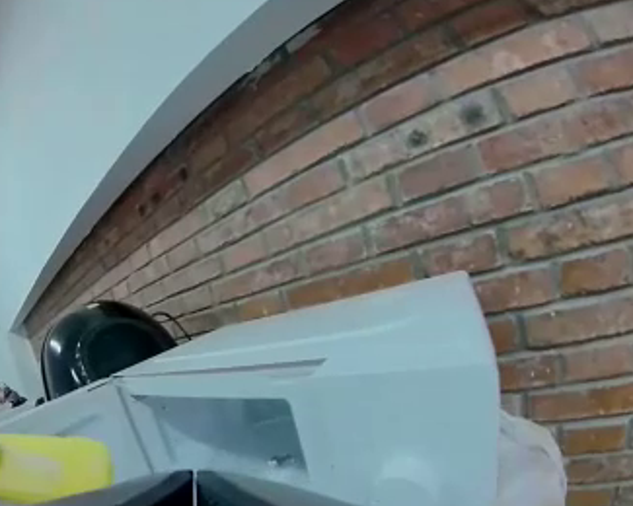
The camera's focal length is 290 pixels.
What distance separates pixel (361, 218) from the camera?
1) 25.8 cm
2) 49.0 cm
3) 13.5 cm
2
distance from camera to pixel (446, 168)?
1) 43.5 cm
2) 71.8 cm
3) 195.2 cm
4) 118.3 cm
1
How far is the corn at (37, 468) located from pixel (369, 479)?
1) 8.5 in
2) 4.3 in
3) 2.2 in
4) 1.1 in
1
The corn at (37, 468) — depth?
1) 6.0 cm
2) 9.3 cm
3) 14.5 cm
2
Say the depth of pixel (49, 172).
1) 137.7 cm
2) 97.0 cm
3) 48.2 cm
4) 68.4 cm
4
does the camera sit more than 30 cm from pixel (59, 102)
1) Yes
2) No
1
